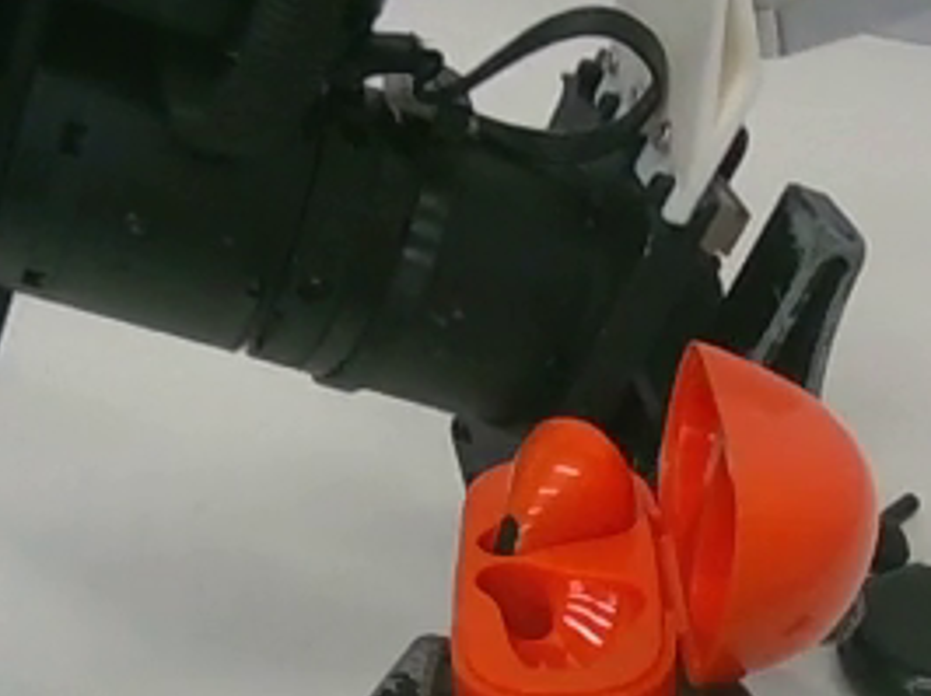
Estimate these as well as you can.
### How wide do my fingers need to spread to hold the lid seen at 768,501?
0.8 inches

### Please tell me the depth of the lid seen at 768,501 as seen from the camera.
4.6 inches

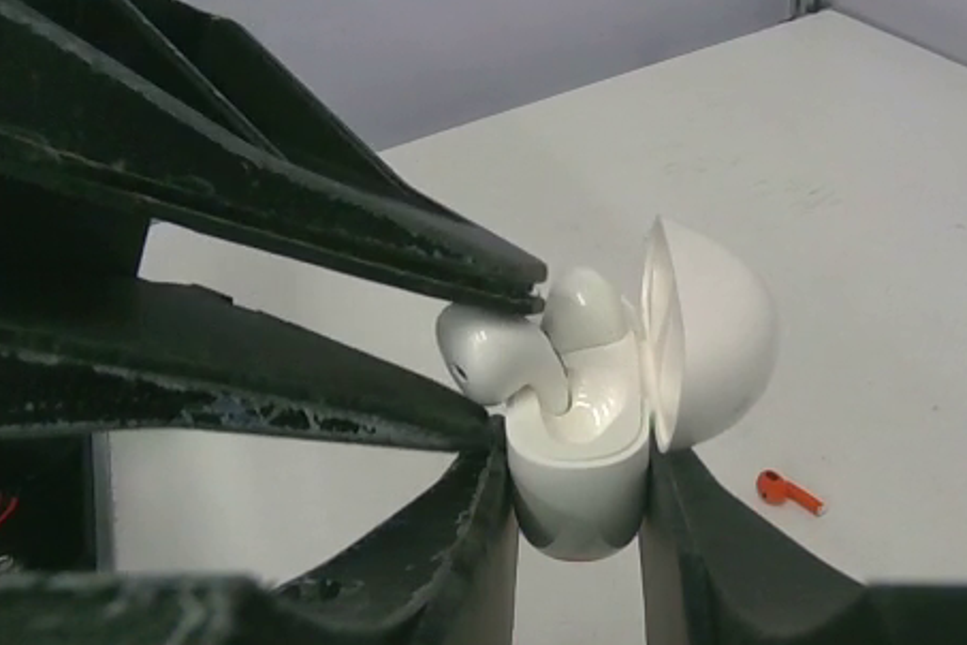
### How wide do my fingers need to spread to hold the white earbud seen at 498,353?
0.5 inches

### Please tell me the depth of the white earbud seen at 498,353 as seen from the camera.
4.5 inches

